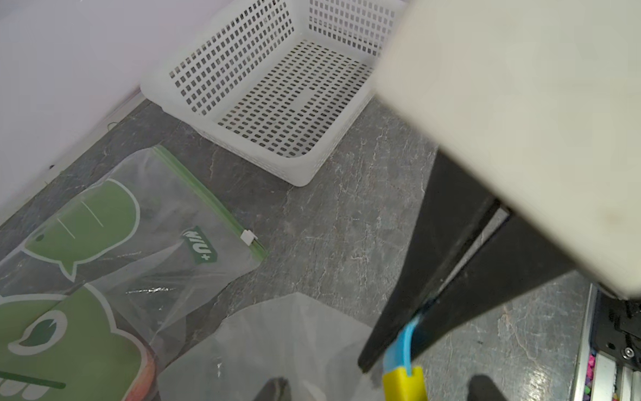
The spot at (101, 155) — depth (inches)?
22.9 inches.
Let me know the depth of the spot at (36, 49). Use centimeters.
I'd say 51.6 centimeters.
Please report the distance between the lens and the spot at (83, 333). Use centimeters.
Close to 37.6 centimeters.
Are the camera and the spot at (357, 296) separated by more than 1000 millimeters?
no
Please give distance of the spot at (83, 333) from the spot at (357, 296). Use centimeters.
It comes to 27.1 centimeters.
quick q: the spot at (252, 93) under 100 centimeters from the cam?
yes
